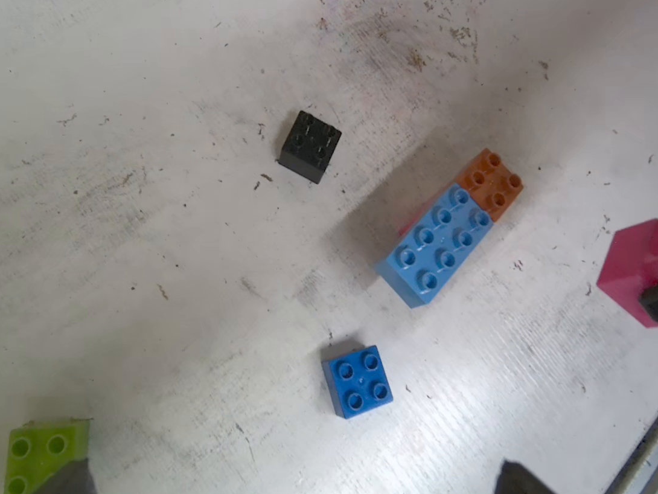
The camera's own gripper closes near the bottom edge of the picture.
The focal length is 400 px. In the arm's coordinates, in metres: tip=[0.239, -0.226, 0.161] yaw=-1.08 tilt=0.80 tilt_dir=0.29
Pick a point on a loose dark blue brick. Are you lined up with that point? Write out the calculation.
Loose dark blue brick: pixel (357, 383)
Going straight down, the gripper lands at: (243, 430)
Gap right in the image ≈ 0.063 m
Gap up in the image ≈ 0.024 m
Image right, in the arm's axes = (cos(yaw), sin(yaw)) = (cos(-1.08), sin(-1.08)) = (0.471, -0.882)
Image up, in the arm's axes = (-sin(yaw), cos(yaw)) = (0.882, 0.471)
Move = gap right × image right + gap up × image up = 0.063 × (0.471, -0.882) + 0.024 × (0.882, 0.471) = (0.051, -0.044) m
New position = tip + move = (0.239, -0.226) + (0.051, -0.044) = (0.290, -0.270) m
Distance to move = √(0.051² + (-0.044)²) = 0.067 m
Lined up (within 0.02 m)? 0.067 ≥ 0.02, so no
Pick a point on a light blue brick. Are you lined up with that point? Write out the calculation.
Light blue brick: pixel (437, 246)
Going straight down, the gripper lands at: (243, 430)
Gap right in the image ≈ 0.095 m
Gap up in the image ≈ 0.090 m
Image right, in the arm's axes = (cos(yaw), sin(yaw)) = (cos(-1.08), sin(-1.08)) = (0.471, -0.882)
Image up, in the arm's axes = (-sin(yaw), cos(yaw)) = (0.882, 0.471)
Move = gap right × image right + gap up × image up = 0.095 × (0.471, -0.882) + 0.090 × (0.882, 0.471) = (0.124, -0.041) m
New position = tip + move = (0.239, -0.226) + (0.124, -0.041) = (0.363, -0.267) m
Distance to move = √(0.124² + (-0.041)²) = 0.131 m
Lined up (within 0.02 m)? 0.131 ≥ 0.02, so no
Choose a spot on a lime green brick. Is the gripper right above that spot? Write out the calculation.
Lime green brick: pixel (37, 457)
Going straight down, the gripper lands at: (243, 430)
Gap right in the image ≈ -0.102 m
Gap up in the image ≈ -0.008 m
Image right, in the arm's axes = (cos(yaw), sin(yaw)) = (cos(-1.08), sin(-1.08)) = (0.471, -0.882)
Image up, in the arm's axes = (-sin(yaw), cos(yaw)) = (0.882, 0.471)
Move = gap right × image right + gap up × image up = -0.102 × (0.471, -0.882) + (-0.008) × (0.882, 0.471) = (-0.055, 0.086) m
New position = tip + move = (0.239, -0.226) + (-0.055, 0.086) = (0.184, -0.140) m
Distance to move = √((-0.055)² + 0.086²) = 0.102 m
Lined up (within 0.02 m)? 0.102 ≥ 0.02, so no
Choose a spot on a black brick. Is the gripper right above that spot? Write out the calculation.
Black brick: pixel (310, 146)
Going straight down, the gripper lands at: (243, 430)
Gap right in the image ≈ 0.036 m
Gap up in the image ≈ 0.162 m
Image right, in the arm's axes = (cos(yaw), sin(yaw)) = (cos(-1.08), sin(-1.08)) = (0.471, -0.882)
Image up, in the arm's axes = (-sin(yaw), cos(yaw)) = (0.882, 0.471)
Move = gap right × image right + gap up × image up = 0.036 × (0.471, -0.882) + 0.162 × (0.882, 0.471) = (0.160, 0.045) m
New position = tip + move = (0.239, -0.226) + (0.160, 0.045) = (0.399, -0.181) m
Distance to move = √(0.160² + 0.045²) = 0.166 m
Lined up (within 0.02 m)? 0.166 ≥ 0.02, so no
